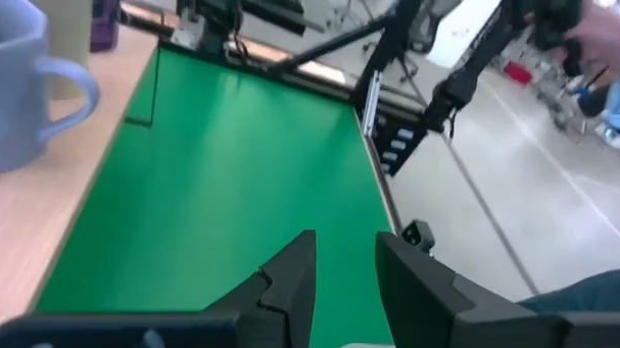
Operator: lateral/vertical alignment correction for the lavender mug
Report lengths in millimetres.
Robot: 211 left, then 17 up
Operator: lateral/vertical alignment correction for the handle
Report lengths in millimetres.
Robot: 184 left, then 57 up
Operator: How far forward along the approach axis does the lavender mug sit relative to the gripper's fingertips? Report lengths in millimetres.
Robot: 125
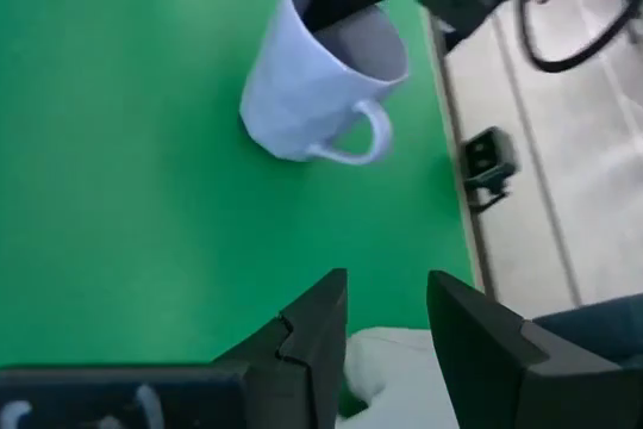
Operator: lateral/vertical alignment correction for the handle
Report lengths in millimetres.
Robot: 2 left, then 39 up
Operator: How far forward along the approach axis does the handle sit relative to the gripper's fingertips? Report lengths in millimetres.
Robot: 150
